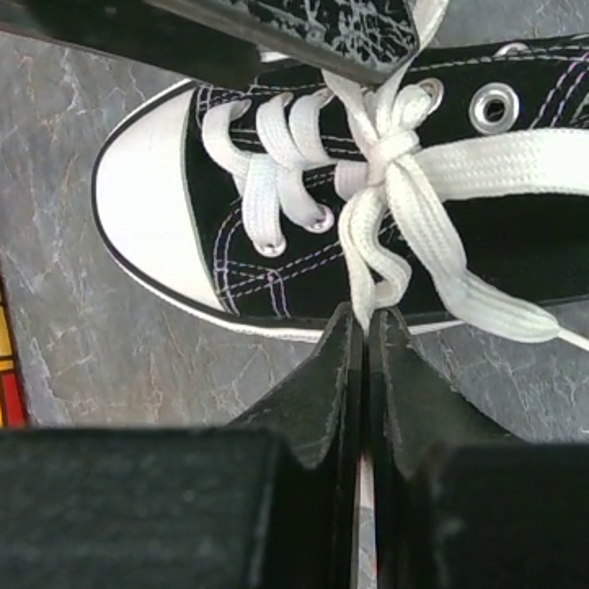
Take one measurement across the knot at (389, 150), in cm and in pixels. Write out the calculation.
Real size ≈ 1.2 cm
Endpoints: (369, 170), (412, 130)
Size in pixels = √((412 - 369)² + (170 - 130)²) = 59 px
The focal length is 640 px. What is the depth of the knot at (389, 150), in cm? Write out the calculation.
Distance = focal length × real size / size in pixels = 640 × 1.2 / 59 = 13.0 cm
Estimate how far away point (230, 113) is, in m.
0.171
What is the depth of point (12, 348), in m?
0.303
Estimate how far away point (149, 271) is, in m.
0.207
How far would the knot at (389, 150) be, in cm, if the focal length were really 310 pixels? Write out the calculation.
Distance = focal length × real size / size in pixels = 310 × 1.2 / 59 = 6.3 cm
